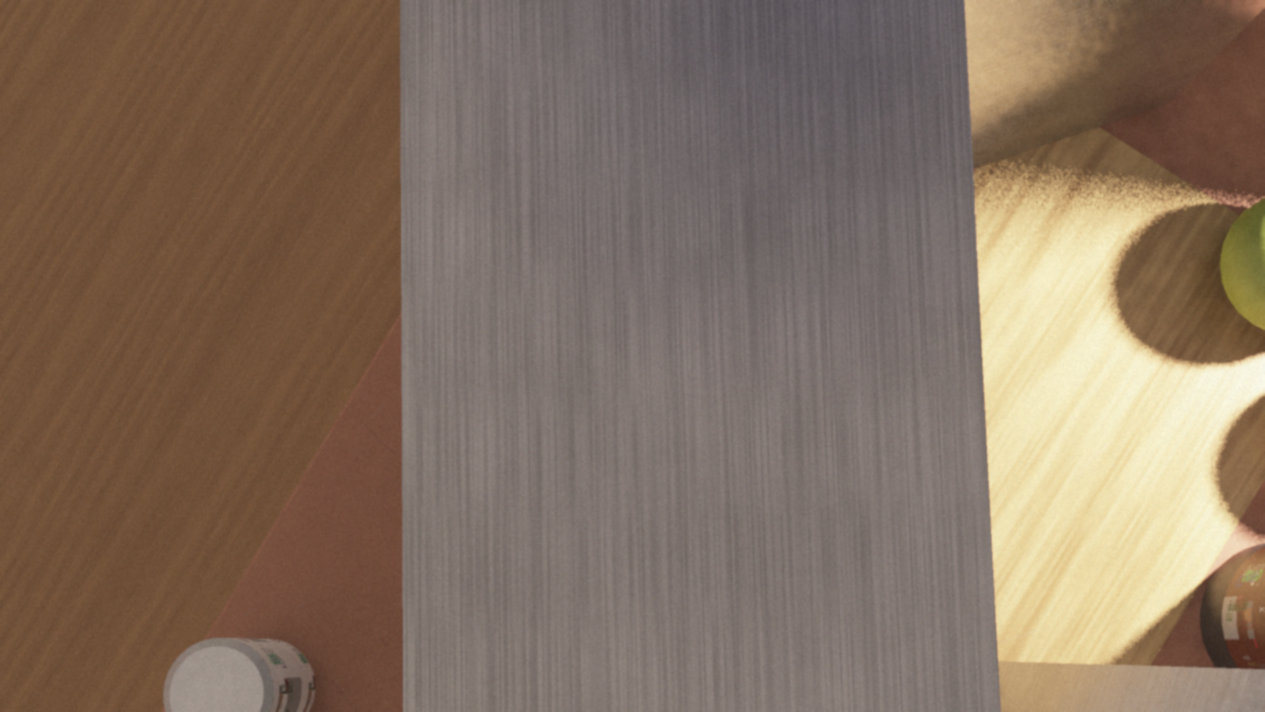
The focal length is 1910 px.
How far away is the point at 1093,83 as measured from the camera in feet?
3.182

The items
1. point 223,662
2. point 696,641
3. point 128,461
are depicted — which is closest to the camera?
point 696,641

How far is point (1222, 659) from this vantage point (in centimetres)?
103.0

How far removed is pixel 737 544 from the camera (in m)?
0.529

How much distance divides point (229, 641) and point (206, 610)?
78.8cm

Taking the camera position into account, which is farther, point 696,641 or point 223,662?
point 223,662

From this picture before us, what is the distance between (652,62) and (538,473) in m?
0.123

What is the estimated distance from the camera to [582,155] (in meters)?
0.546

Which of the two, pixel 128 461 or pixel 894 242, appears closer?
pixel 894 242

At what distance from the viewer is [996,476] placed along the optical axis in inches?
41.94

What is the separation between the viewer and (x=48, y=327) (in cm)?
172.0

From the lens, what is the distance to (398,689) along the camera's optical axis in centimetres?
104.6

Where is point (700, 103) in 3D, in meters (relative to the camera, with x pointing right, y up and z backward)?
(0.020, 0.073, -0.549)

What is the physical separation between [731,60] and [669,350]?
0.086 meters

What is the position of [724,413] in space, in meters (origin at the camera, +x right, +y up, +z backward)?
(0.026, -0.016, -0.535)

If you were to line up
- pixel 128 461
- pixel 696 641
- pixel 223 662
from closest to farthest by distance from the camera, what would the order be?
1. pixel 696 641
2. pixel 223 662
3. pixel 128 461

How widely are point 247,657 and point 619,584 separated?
1.433 feet

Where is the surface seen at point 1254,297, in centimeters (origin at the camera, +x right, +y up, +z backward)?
(33.5, 3.1, -102.8)

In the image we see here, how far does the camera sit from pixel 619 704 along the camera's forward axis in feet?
1.715

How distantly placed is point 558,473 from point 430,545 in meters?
0.041

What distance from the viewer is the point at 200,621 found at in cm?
168.1

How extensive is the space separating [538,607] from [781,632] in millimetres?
67

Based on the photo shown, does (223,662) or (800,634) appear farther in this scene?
(223,662)
